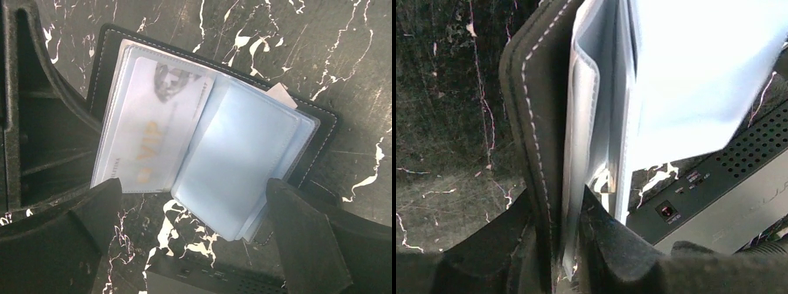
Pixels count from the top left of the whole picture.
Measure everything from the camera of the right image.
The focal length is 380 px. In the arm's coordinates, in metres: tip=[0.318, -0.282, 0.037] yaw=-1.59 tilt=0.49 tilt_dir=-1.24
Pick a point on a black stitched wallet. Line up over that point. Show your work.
Black stitched wallet: pixel (538, 88)
Spot straight below the gripper: (537, 155)
Gap right in the picture ≈ -0.016 m
Gap up in the picture ≈ 0.066 m
Picture right, in the arm's axes = (cos(yaw), sin(yaw)) = (cos(-1.59), sin(-1.59)) = (-0.019, -1.000)
Picture up, in the arm's axes = (-sin(yaw), cos(yaw)) = (1.000, -0.019)
Move = gap right * picture right + gap up * picture up = -0.016 * (-0.019, -1.000) + 0.066 * (1.000, -0.019) = (0.066, 0.015) m
Goal = tip + move = (0.318, -0.282) + (0.066, 0.015) = (0.384, -0.267) m
Length of the move = sqrt(0.066^2 + 0.015^2) = 0.068 m
Lined up before the move (within 0.02 m)? 0.068 >= 0.02, so no
